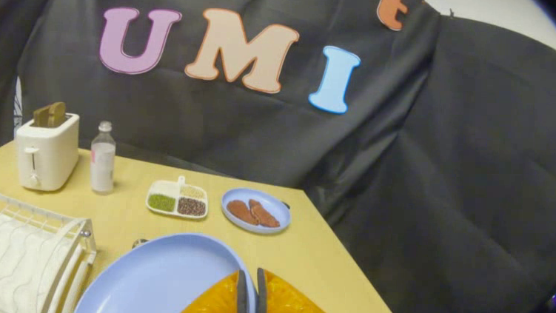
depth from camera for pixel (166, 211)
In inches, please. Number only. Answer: 19.4
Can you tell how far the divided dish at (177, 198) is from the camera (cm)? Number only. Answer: 55.3
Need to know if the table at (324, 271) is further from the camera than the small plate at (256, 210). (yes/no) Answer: No
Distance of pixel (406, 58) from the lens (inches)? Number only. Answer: 33.9
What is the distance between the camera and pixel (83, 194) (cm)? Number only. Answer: 43.8
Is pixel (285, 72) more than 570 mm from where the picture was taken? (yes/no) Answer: Yes
